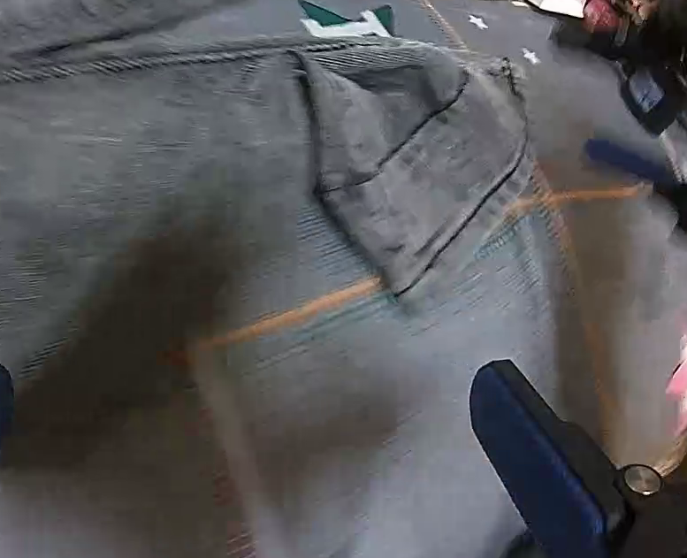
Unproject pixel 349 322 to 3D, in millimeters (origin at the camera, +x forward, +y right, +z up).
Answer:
(228, 3, -18)

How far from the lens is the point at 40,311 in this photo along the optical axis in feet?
0.56

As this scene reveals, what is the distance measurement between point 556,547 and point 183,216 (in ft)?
0.61

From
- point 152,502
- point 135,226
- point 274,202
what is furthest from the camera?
point 274,202

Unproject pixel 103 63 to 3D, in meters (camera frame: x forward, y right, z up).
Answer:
(0.219, -0.109, 0.099)

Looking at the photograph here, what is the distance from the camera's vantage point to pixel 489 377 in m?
0.11

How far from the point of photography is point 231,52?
10.69 inches

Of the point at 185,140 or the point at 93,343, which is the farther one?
the point at 185,140

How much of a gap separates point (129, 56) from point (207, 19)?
0.09m

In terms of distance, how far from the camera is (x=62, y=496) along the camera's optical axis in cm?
15.5

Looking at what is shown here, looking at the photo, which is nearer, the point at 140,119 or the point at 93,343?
the point at 93,343

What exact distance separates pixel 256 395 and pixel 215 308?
0.125ft

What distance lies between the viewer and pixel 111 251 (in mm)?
196

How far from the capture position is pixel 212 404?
191 mm

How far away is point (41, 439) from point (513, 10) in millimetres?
506

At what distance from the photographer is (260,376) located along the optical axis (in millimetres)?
203

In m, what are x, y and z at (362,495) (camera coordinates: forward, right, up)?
(0.198, 0.010, -0.083)

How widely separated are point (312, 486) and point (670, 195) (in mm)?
202

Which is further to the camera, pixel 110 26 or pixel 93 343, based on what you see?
pixel 110 26

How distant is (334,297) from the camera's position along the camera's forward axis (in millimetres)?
231

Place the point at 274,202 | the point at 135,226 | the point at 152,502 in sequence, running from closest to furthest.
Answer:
the point at 152,502
the point at 135,226
the point at 274,202

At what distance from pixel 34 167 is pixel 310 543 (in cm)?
17.9

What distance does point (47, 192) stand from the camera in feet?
0.61
